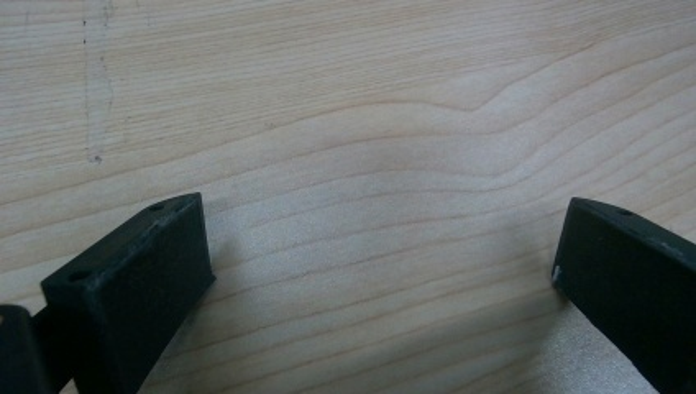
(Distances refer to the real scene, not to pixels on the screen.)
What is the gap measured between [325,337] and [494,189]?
0.213ft

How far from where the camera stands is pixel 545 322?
92 mm

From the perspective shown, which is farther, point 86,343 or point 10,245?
point 10,245

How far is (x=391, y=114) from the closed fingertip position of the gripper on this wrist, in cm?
3.6

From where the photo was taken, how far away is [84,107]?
11.9 centimetres

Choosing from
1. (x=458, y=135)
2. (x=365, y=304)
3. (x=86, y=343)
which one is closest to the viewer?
(x=86, y=343)

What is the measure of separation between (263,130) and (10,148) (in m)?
0.08

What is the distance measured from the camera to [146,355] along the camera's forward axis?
0.210 ft

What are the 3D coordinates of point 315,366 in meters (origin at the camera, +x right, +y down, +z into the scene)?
(-0.008, 0.041, 0.087)

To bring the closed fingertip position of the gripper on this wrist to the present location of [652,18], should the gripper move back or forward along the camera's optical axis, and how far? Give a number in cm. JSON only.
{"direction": "forward", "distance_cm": 2.4}

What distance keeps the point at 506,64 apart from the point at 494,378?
103 millimetres

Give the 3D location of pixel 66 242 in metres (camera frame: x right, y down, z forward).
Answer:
(-0.080, 0.013, 0.100)

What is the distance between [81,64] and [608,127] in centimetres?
18.4

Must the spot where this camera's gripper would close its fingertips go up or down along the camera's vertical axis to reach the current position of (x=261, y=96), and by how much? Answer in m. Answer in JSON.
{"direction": "up", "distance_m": 0.042}

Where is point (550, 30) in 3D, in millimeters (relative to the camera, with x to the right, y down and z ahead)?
(77, -64, 135)

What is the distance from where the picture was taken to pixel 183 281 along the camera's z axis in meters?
0.07

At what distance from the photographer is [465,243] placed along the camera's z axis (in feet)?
0.33

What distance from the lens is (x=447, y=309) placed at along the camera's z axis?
93mm

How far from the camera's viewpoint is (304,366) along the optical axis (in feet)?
0.28

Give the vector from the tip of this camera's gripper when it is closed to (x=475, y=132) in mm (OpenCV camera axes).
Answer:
(32, -29, 2)

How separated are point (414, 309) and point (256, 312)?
4.1 cm

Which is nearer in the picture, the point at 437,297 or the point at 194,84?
the point at 437,297

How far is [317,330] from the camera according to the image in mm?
90

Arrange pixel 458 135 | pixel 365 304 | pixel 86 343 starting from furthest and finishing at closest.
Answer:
pixel 458 135 → pixel 365 304 → pixel 86 343

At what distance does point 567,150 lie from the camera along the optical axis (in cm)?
11.3

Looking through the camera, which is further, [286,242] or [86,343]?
[286,242]

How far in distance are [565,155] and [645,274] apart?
5.9cm
